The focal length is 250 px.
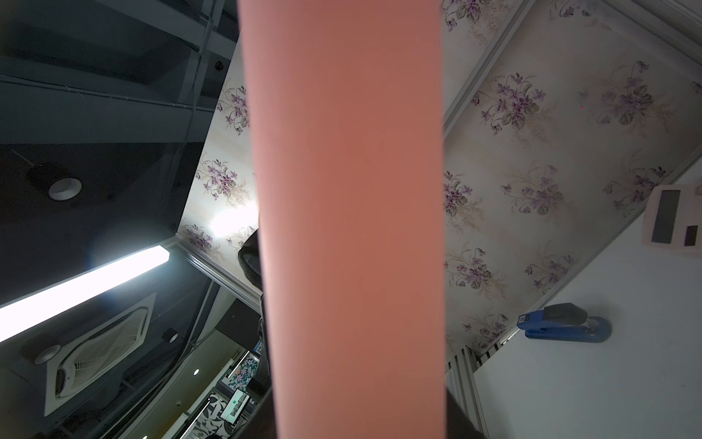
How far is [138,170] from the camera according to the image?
8.587 ft

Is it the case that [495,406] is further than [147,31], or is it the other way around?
[147,31]

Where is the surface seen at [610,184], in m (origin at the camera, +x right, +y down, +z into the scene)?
(0.554, -0.067, 0.530)

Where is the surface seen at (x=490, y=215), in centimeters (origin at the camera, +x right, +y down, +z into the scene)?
(33.7, -0.5, 60.6)

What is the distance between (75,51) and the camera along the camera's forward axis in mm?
1784

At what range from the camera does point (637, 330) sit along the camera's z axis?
14.34 inches

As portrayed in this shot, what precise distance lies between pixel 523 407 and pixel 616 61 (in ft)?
2.109

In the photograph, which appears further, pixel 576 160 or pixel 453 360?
pixel 453 360

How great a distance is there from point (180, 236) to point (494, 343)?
3.350 feet

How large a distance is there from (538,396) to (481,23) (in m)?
0.682

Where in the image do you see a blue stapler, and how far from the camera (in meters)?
(561, 323), 0.431 meters

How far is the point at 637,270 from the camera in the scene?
1.337 ft

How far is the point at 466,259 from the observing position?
64.6cm

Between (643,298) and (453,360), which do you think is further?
(453,360)

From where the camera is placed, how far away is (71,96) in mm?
1531

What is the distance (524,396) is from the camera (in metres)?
0.463

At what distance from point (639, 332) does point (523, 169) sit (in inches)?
13.06

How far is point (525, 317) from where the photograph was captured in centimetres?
51.3

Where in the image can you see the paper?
(341, 190)
